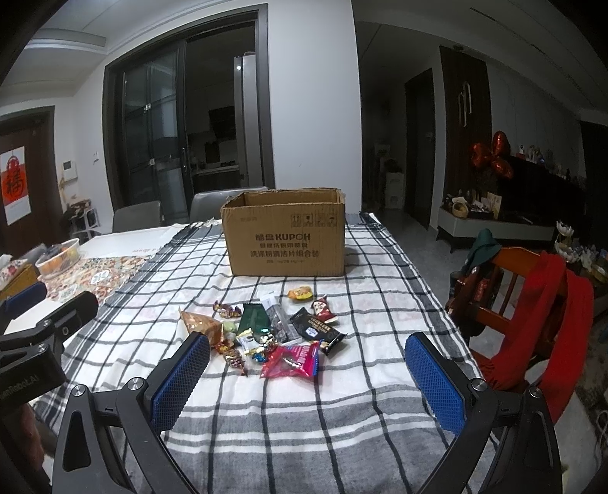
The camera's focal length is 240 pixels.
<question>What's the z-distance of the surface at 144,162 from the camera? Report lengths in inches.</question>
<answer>64.0 inches.</answer>
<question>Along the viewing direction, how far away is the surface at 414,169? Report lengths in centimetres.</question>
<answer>306.5 centimetres.</answer>
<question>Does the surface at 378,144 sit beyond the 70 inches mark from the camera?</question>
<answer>Yes.</answer>
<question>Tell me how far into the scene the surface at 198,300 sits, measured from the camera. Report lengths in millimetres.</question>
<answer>411 millimetres.</answer>
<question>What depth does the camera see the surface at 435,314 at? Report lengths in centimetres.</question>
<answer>33.7 centimetres.</answer>
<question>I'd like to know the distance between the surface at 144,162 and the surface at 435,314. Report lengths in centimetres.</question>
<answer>221.3 centimetres.</answer>
